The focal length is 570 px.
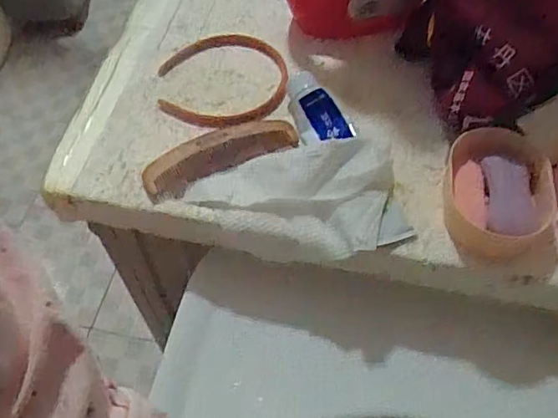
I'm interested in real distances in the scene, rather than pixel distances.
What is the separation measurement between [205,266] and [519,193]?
29.7 cm

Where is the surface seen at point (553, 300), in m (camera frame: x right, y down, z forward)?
(0.237, 0.079, 0.491)

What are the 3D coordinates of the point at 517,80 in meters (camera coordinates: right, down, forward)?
(0.204, -0.109, 0.484)

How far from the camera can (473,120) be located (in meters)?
0.516

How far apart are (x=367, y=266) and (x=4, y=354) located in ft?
1.091

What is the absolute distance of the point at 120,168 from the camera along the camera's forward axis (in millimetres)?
549

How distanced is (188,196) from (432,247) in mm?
226

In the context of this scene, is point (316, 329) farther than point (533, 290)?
Yes

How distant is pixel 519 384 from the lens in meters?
0.512

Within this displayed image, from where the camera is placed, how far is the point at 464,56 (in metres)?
0.577

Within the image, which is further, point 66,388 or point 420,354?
point 420,354

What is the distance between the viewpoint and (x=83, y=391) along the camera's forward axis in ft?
0.903

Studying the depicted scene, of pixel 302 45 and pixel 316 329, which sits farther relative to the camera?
pixel 302 45

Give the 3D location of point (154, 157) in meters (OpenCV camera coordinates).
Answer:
(-0.123, -0.051, 0.558)

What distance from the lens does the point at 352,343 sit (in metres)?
0.540

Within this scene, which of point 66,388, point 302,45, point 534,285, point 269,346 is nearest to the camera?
point 66,388

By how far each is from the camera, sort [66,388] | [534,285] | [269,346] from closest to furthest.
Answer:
1. [66,388]
2. [534,285]
3. [269,346]

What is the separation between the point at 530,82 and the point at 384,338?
0.856 ft

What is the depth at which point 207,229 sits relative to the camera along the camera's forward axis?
0.519 meters

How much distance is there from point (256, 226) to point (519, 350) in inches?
10.25

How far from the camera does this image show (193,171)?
0.545 metres

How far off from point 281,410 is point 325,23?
0.422 meters

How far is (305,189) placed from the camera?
51.2 cm
